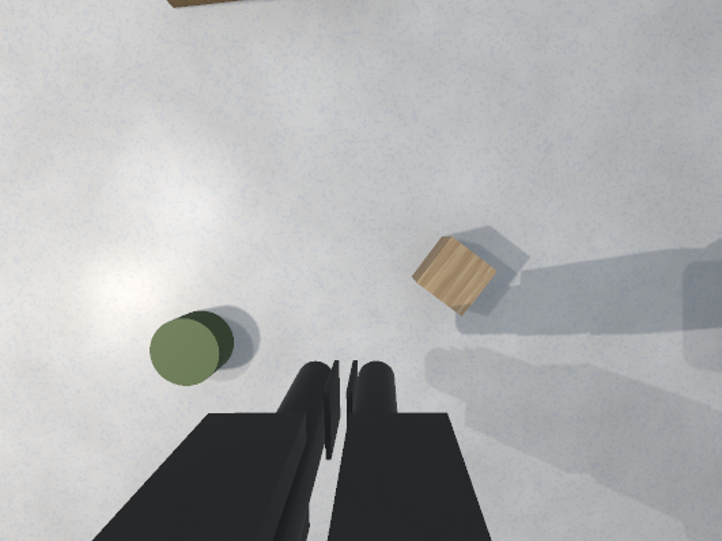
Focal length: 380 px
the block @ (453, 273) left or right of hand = right
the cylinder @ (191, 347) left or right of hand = left
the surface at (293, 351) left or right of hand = left
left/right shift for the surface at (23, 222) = left: 19 cm
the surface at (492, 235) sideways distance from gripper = right: 8 cm
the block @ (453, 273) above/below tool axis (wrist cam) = up: 4 cm
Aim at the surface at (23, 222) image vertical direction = up
